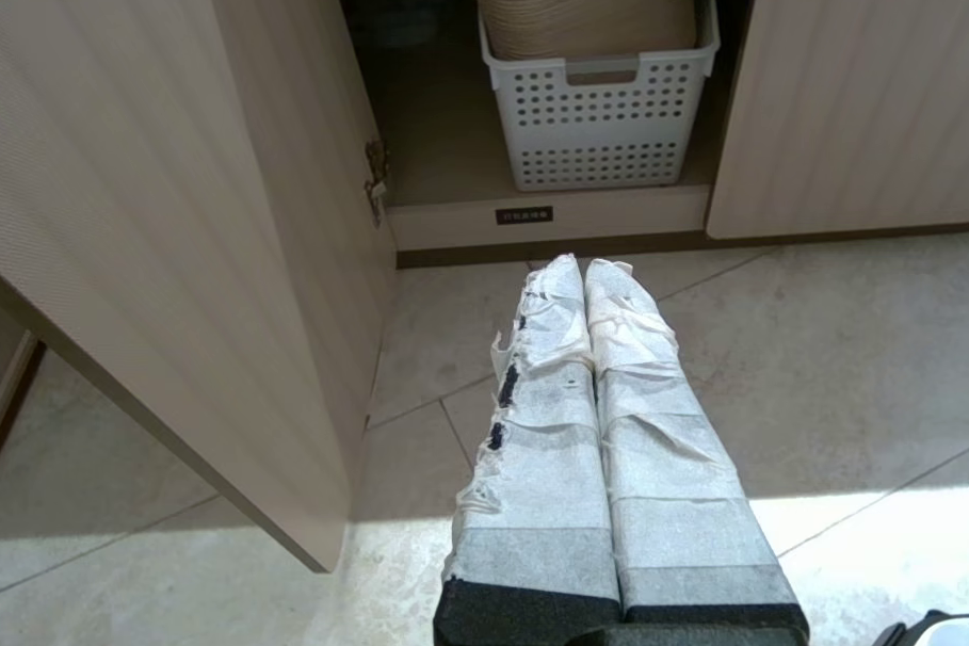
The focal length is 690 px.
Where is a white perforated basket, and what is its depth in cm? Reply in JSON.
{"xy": [596, 134], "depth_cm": 82.2}
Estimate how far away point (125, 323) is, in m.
0.374
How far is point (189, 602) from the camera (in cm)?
71.0
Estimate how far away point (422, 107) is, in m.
1.018
